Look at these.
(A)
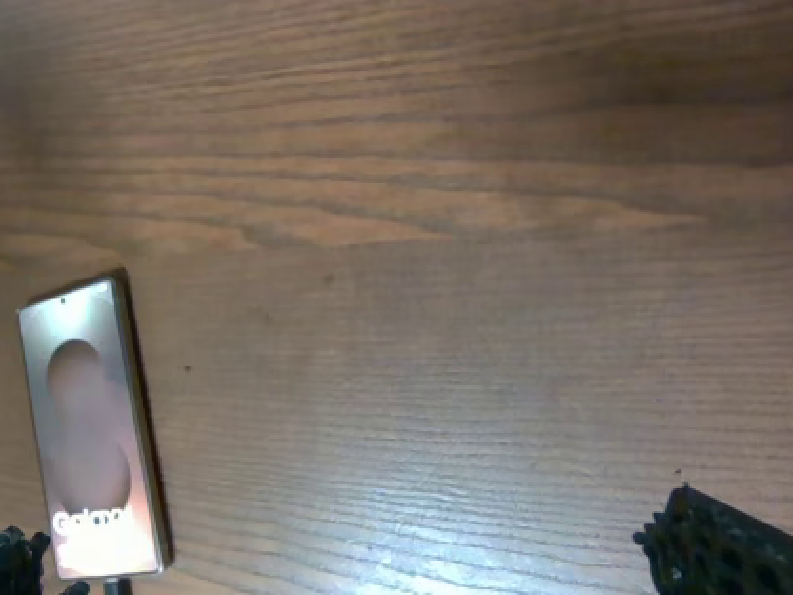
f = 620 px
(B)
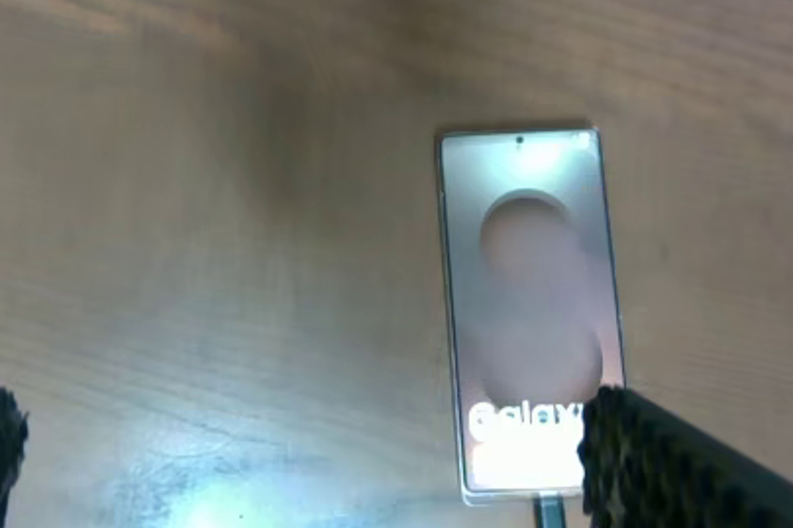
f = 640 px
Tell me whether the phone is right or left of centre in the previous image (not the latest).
left
